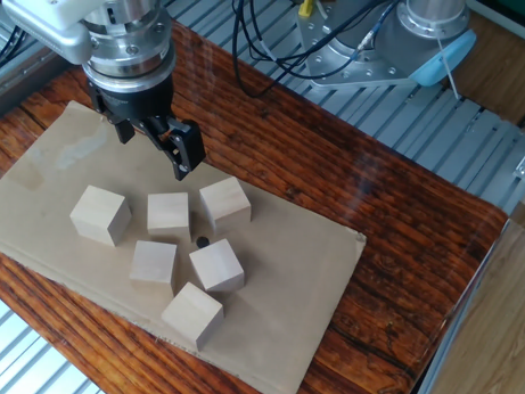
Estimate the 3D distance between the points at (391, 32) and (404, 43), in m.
0.039
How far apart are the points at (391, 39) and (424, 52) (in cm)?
6.6
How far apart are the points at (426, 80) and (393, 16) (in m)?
0.121
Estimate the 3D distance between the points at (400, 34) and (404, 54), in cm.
3.5
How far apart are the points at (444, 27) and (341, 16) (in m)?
0.207
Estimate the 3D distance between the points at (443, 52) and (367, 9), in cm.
15.7
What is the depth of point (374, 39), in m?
0.923
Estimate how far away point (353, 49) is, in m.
0.993
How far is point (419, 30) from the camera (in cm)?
82.8
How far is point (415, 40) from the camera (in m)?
0.845
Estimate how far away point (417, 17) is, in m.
0.818
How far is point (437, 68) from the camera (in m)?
0.860
